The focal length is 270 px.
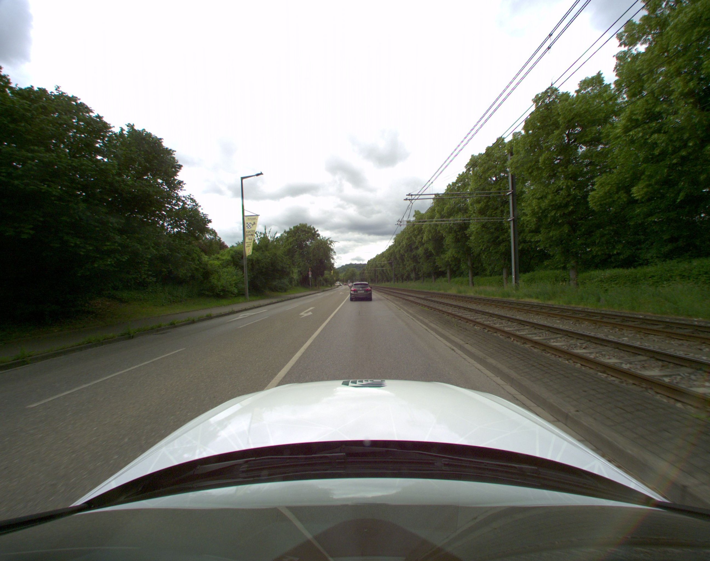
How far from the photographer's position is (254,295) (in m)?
27.6

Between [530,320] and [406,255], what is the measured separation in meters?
54.6

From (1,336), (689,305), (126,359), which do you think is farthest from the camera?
(689,305)

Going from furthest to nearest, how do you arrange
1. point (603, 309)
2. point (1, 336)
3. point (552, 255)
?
point (552, 255), point (603, 309), point (1, 336)

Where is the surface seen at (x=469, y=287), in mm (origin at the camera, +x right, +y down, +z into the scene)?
(11260, 877, 27278)

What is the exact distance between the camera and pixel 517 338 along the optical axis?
257 inches

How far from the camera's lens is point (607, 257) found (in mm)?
16311

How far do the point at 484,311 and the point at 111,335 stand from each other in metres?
13.3

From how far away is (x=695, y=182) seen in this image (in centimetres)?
988

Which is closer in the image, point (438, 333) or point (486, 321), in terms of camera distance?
point (438, 333)

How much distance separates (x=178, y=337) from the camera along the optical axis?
8.31 metres

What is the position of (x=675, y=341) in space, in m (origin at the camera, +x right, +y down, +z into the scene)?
(6.94, 1.35, 5.85)

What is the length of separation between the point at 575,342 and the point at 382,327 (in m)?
4.97

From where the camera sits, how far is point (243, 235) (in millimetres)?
23587

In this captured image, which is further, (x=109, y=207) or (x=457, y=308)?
(x=457, y=308)

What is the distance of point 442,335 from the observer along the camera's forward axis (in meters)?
7.10

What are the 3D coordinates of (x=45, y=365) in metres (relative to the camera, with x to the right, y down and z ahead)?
(-6.87, 1.87, 5.81)

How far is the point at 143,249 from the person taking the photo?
9801 millimetres

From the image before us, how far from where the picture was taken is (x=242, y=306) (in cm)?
1870

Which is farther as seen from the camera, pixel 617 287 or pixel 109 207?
pixel 617 287

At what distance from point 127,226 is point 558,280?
2389 cm

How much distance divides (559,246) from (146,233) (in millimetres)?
21715

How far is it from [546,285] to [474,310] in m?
7.66
